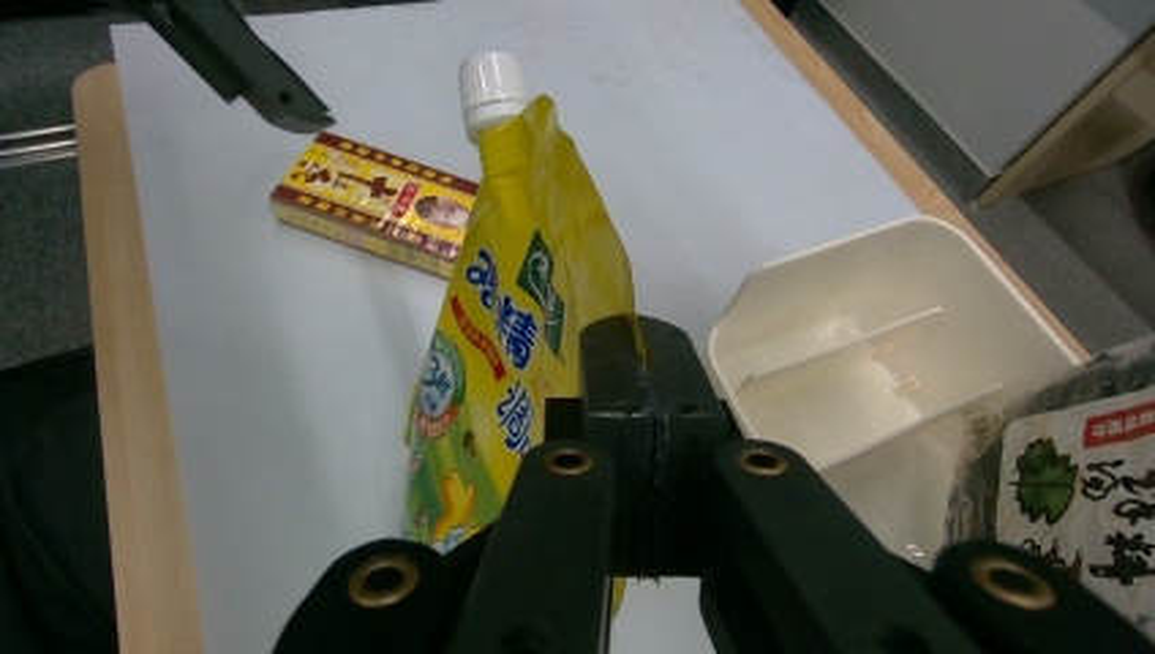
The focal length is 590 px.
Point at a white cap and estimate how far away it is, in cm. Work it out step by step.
Pixel: (491, 77)
Opposite edges: (485, 52), (499, 122)
Span in the image = √((499 − 485)² + (122 − 52)²) = 71 px
Actual span ≈ 2.1 cm
Distance from the camera = focal length × actual span ÷ span in the image = 590 × 2.1 ÷ 71 = 17.5 cm
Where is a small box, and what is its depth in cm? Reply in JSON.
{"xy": [355, 194], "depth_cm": 33.9}
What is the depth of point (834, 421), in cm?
33.3
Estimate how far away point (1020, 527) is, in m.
0.226
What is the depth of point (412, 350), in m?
0.321
